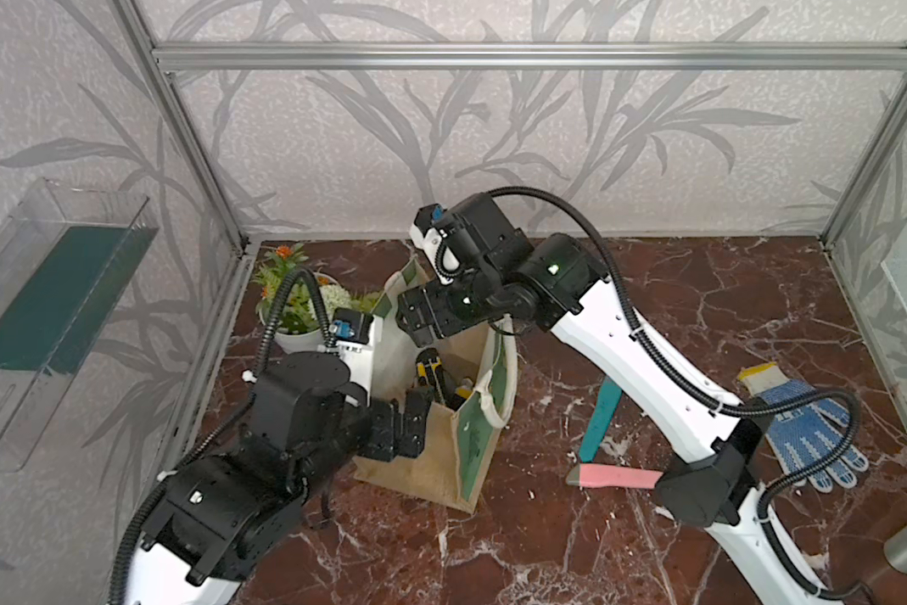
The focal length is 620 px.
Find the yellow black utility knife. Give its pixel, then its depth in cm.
(429, 364), 99.0 cm
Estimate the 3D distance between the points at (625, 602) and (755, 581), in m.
0.230
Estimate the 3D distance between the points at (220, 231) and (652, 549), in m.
0.959
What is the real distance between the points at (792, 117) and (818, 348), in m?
0.399
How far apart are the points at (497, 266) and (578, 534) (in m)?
0.463
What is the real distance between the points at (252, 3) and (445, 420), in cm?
68.1
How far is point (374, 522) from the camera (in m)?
0.877
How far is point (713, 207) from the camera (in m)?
1.236
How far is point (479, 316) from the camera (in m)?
0.673
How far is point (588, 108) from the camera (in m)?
1.066
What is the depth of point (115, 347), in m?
0.919
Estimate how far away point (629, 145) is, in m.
1.121
